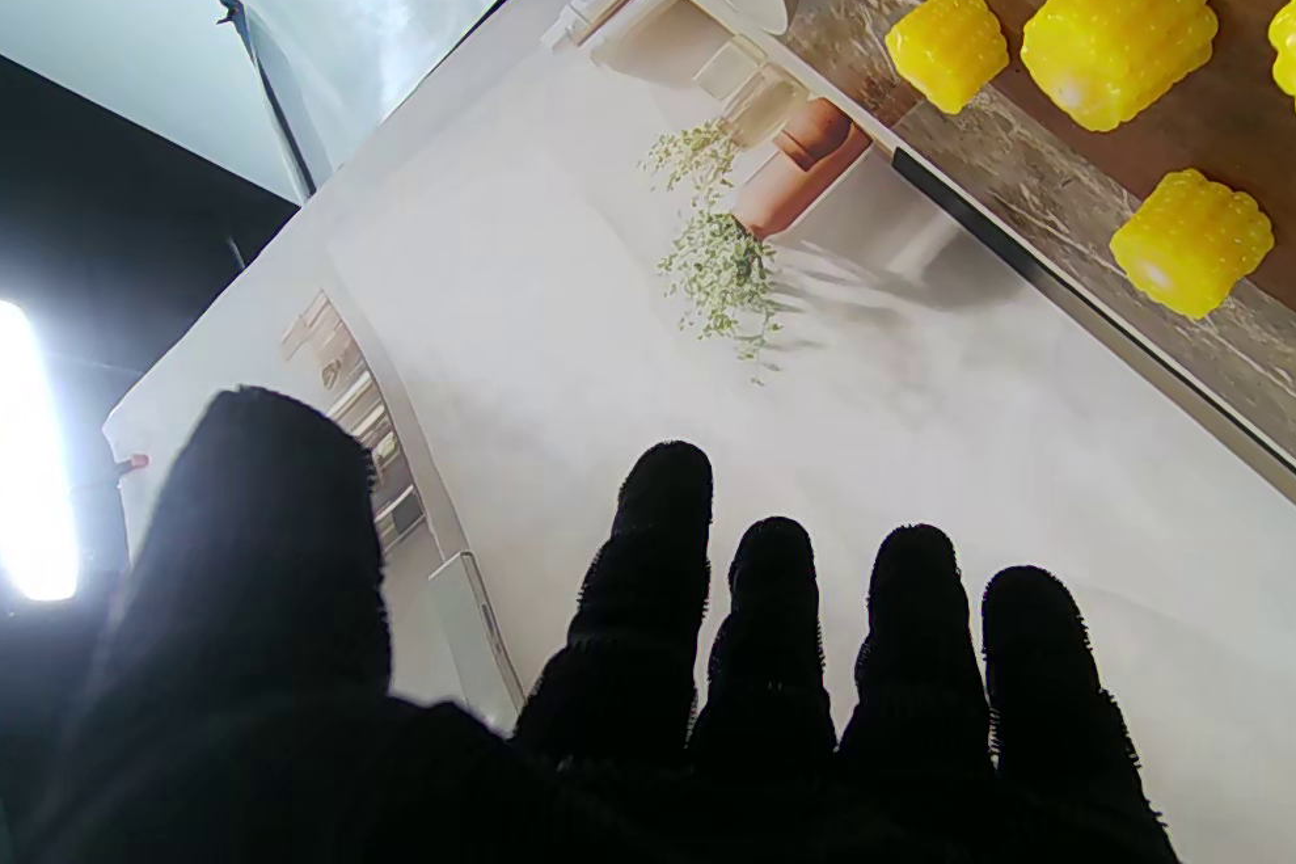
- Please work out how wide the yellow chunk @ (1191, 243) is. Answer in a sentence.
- In reality, the yellow chunk @ (1191, 243) is 0.043m wide.
